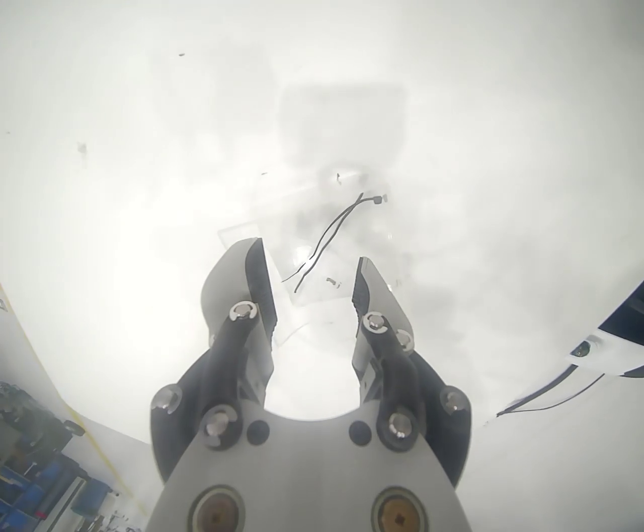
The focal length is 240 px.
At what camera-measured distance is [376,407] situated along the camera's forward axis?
6.7 centimetres

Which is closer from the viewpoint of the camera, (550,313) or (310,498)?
(310,498)

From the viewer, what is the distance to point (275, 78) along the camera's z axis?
12.9 centimetres

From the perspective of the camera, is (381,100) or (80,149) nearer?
(381,100)

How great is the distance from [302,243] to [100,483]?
5.56 m

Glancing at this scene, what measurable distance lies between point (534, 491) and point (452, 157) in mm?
2793

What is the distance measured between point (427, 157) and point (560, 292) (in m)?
0.14

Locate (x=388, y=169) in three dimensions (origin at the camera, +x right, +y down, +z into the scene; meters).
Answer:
(0.045, -0.058, 0.143)

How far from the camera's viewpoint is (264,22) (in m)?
0.12

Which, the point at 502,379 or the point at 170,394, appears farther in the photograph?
the point at 502,379

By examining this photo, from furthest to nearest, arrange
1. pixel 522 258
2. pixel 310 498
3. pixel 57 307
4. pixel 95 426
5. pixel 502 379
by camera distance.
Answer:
pixel 95 426 → pixel 57 307 → pixel 502 379 → pixel 522 258 → pixel 310 498

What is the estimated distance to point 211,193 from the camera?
0.547 ft

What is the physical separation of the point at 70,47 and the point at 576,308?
0.39 metres

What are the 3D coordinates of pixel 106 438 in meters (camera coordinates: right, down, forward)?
(-2.310, 1.930, 2.503)

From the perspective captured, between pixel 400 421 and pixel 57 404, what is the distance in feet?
12.63

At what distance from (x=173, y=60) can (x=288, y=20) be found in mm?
69

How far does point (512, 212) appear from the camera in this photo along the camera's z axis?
144mm

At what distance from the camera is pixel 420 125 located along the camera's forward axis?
130 mm

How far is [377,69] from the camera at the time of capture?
12.1 centimetres

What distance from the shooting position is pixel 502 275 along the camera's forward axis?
6.46 inches

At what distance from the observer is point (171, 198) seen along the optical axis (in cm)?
17.3

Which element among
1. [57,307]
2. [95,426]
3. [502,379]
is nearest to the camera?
[502,379]

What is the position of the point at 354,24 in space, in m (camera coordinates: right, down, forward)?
(0.021, -0.119, 0.113)
